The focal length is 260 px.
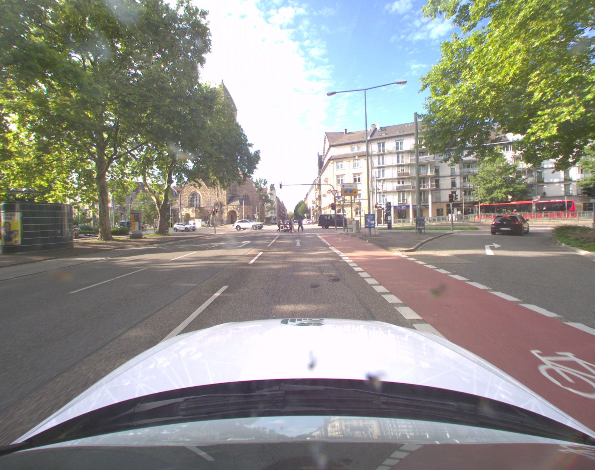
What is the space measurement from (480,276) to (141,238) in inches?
1053

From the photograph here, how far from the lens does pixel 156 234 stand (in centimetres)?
2976

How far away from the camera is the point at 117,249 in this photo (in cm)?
1788

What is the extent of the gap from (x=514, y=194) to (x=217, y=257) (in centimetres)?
5410

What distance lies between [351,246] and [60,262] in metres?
13.7

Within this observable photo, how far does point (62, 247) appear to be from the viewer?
15.9 metres

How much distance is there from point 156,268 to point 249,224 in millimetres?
31565

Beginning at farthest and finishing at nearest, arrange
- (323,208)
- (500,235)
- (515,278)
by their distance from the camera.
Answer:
(323,208) → (500,235) → (515,278)

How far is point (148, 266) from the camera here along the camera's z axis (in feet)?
30.7

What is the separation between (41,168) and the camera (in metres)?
19.9

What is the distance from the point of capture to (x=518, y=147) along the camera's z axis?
749 inches

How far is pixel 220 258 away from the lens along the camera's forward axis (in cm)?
1059

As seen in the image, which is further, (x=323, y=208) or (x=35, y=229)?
(x=323, y=208)

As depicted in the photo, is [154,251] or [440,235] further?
[440,235]

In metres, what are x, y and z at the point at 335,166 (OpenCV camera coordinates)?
(9.03, -15.89, 60.99)

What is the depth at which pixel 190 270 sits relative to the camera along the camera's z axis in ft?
26.9

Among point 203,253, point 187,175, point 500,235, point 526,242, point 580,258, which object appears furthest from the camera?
point 187,175

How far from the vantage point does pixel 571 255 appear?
30.9ft

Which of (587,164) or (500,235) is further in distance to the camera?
(587,164)

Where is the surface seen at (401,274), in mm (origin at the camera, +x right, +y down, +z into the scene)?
(2735, 997, 6971)

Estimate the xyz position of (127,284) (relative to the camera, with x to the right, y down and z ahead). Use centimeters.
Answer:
(-425, 120, 670)

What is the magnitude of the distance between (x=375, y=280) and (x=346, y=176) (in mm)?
56591

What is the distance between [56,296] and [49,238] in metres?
12.9
